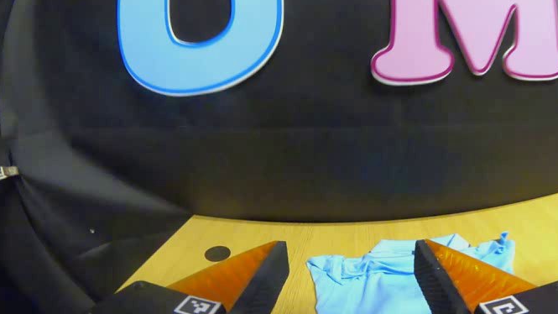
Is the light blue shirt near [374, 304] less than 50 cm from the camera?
Yes.

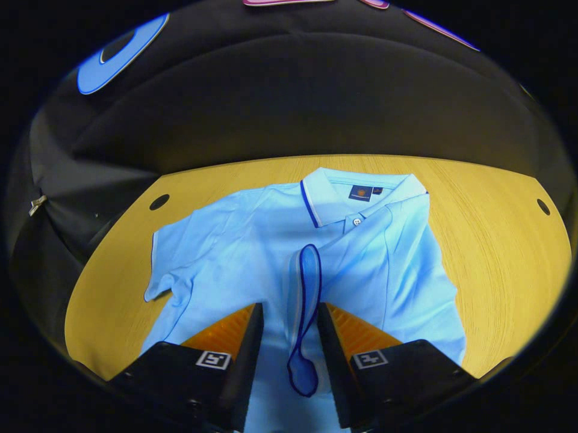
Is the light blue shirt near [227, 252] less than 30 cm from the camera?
Yes.

